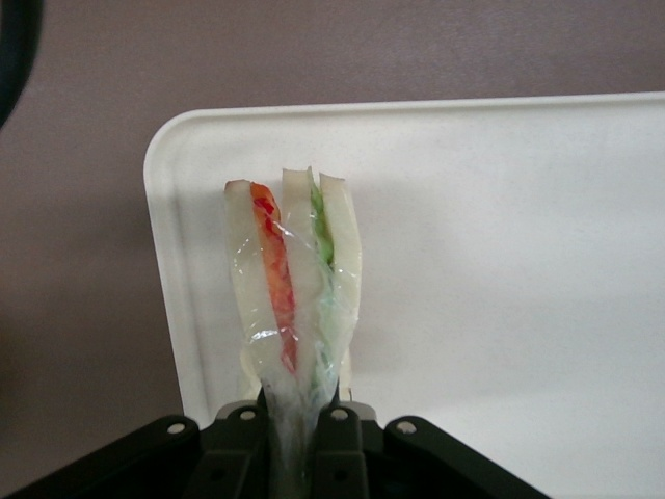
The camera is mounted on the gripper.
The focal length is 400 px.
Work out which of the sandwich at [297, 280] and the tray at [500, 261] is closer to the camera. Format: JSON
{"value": "sandwich"}
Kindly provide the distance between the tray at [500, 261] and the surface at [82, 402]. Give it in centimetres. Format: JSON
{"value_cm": 27}
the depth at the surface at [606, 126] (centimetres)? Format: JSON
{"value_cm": 20}
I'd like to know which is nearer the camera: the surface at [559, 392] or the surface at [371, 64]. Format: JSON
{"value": "surface at [371, 64]"}
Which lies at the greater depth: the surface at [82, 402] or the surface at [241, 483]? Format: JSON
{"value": "surface at [82, 402]"}
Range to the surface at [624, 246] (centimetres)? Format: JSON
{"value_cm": 21}
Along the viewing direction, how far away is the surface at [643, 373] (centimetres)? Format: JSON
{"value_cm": 23}
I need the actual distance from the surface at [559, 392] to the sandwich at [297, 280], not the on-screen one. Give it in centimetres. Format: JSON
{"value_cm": 19}
